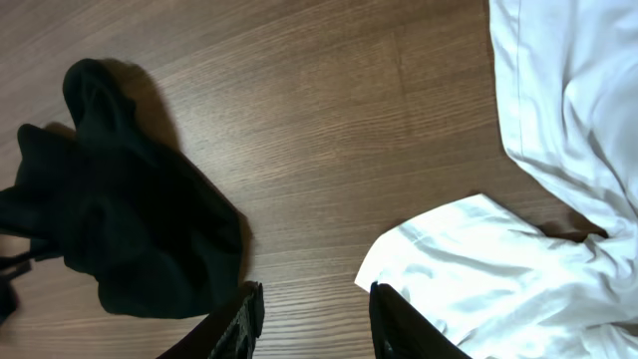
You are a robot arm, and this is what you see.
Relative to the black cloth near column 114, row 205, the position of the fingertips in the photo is lower.
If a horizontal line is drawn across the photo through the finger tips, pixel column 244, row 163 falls above it.
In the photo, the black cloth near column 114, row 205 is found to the left of the gripper.
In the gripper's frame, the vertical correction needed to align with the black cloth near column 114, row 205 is 0.104 m down.
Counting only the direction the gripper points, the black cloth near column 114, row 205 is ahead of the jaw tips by 0.237 m.
